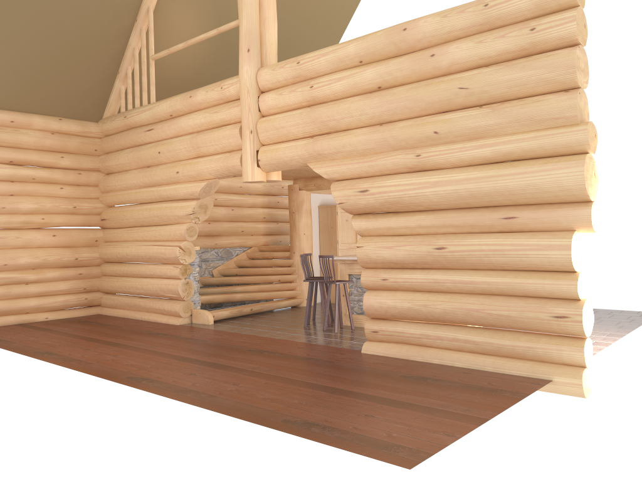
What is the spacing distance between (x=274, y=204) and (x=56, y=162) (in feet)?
17.0

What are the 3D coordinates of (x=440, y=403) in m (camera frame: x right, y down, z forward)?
(1.15, 1.57, 5.36)

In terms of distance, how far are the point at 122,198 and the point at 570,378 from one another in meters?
9.70

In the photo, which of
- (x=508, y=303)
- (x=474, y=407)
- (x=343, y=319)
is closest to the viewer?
(x=474, y=407)

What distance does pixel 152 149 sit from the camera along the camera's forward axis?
37.0 ft

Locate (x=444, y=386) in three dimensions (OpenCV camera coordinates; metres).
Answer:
(1.32, 1.56, 5.94)

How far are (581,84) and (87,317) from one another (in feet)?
35.0

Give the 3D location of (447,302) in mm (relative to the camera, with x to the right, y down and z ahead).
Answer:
(1587, 768, 6984)

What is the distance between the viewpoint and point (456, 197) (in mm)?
6860

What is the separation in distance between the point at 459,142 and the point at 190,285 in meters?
6.24

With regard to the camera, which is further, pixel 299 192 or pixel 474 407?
pixel 299 192

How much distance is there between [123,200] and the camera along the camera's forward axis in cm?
1219

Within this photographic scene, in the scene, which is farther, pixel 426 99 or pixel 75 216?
pixel 75 216

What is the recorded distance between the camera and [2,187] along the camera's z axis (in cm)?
1125

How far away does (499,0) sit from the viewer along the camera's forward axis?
6.52m

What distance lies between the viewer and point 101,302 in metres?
12.8

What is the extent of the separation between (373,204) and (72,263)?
7.81 m

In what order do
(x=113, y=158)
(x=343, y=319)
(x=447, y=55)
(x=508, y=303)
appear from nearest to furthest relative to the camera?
(x=508, y=303) → (x=447, y=55) → (x=343, y=319) → (x=113, y=158)

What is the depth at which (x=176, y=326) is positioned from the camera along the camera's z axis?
420 inches

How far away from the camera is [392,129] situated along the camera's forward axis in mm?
7489

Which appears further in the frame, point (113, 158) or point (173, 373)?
point (113, 158)

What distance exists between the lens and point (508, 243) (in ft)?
21.2

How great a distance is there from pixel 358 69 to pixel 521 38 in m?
2.37
